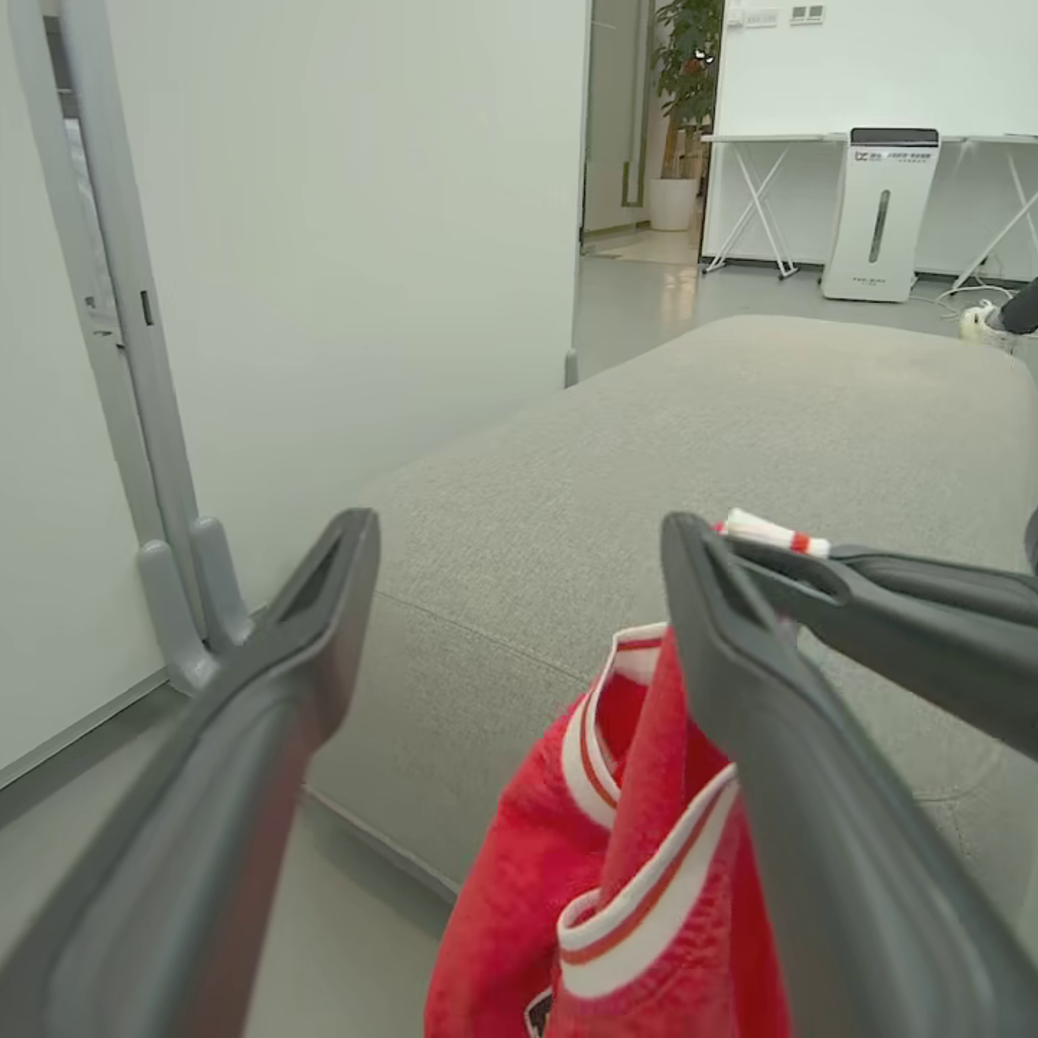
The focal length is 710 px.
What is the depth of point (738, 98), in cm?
344.9
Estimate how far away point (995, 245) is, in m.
3.070
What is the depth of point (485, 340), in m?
1.228
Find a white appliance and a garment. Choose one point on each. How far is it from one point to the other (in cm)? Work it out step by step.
White appliance: at (891, 156), depth ≈ 286.9 cm
Garment: at (609, 939), depth ≈ 11.9 cm
Offset in the image plane ≈ 219.2 cm
Depth offset = 286.9 - 11.9 = 275.0 cm
Straight-line distance = √(offset in the image plane² + depth offset²) = √(219.2² + 275.0²) = 351.7 cm
